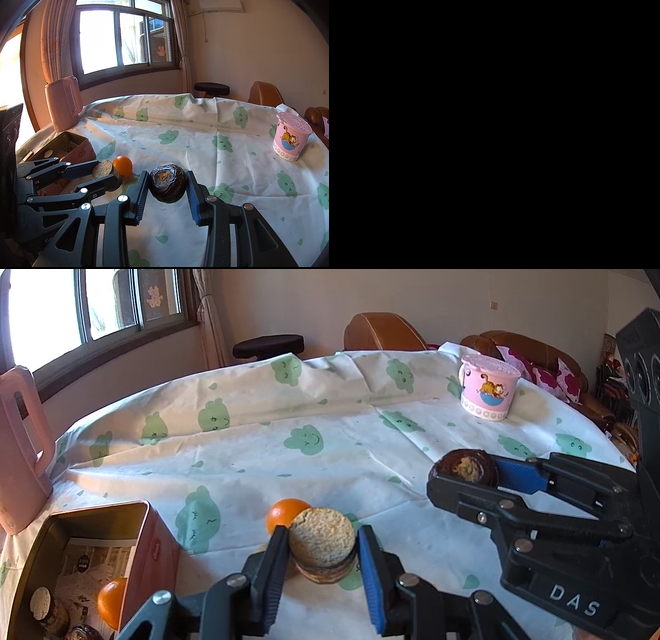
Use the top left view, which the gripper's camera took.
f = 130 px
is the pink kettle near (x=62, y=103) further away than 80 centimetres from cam Nope.
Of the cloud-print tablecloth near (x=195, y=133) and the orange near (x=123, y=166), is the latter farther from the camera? Nope.
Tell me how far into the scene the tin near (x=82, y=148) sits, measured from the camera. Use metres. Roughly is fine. About 0.21 metres.
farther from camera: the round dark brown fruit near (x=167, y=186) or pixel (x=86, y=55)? Pixel (x=86, y=55).
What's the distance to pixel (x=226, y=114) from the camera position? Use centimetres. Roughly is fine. About 30 centimetres.
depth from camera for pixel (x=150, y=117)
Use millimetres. About 365 millimetres.
